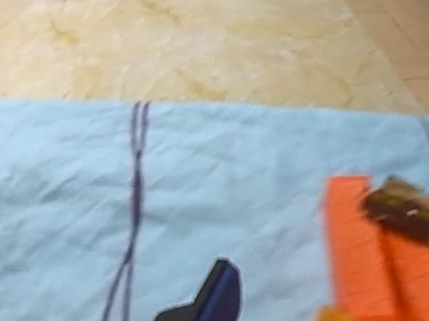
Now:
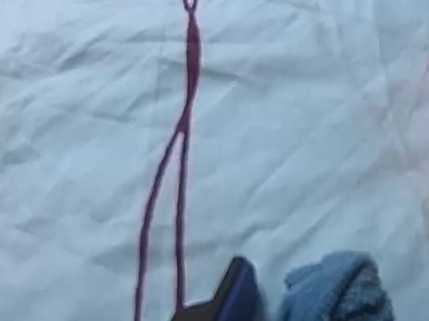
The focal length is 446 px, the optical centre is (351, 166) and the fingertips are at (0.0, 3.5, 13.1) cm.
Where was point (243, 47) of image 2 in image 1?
[174, 194]
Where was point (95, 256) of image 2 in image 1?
out of view
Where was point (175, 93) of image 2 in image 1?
[125, 230]
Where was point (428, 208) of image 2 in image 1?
out of view
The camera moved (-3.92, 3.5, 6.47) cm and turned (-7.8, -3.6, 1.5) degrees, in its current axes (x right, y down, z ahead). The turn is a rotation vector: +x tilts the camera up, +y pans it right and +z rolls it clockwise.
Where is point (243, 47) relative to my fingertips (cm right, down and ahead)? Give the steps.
In image 1: (174, 194)
Lens distortion: too large to triangulate
Estimated depth ≈ 17.8 cm
Right of the camera ≈ -4.5 cm
Down from the camera ≈ -5.0 cm
Offset = (right, down, depth) - fingertips = (-4.5, -5.0, 17.8) - (0.0, 3.5, 13.1) = (-4.5, -8.5, 4.7) cm
Is that point where the fingertips would close? no
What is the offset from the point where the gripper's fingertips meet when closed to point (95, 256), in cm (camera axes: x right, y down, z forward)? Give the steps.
In image 1: out of view, so can't triangulate
Estimated depth ≈ 11.9 cm
Right of the camera ≈ -7.9 cm
Down from the camera ≈ 2.8 cm
Offset = (right, down, depth) - fingertips = (-7.9, 2.8, 11.9) - (0.0, 3.5, 13.1) = (-7.9, -0.7, -1.2) cm
Is that point where the fingertips would close? no
